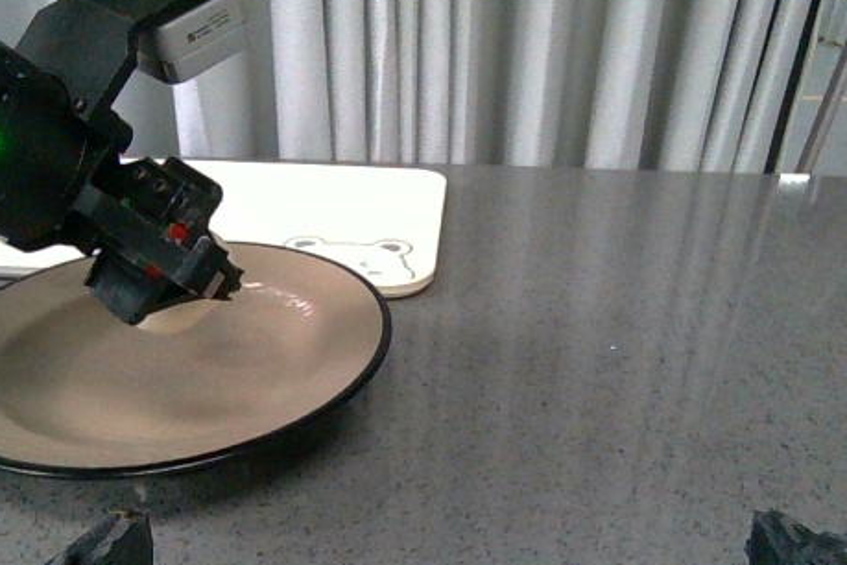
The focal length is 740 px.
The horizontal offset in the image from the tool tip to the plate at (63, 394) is 162 mm to the left.
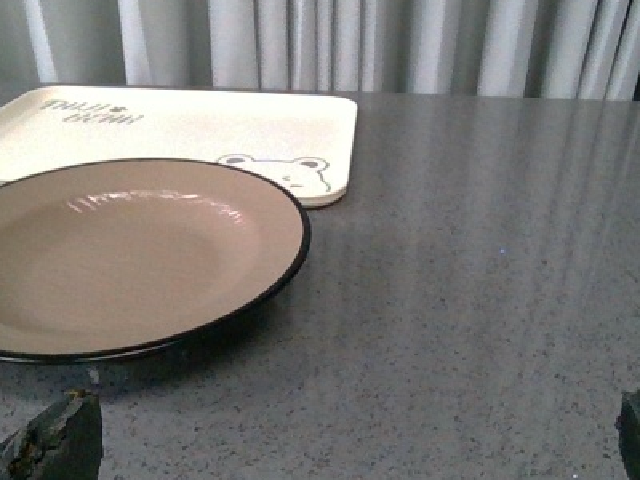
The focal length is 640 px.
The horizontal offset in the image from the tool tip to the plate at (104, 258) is 126 mm to the left.
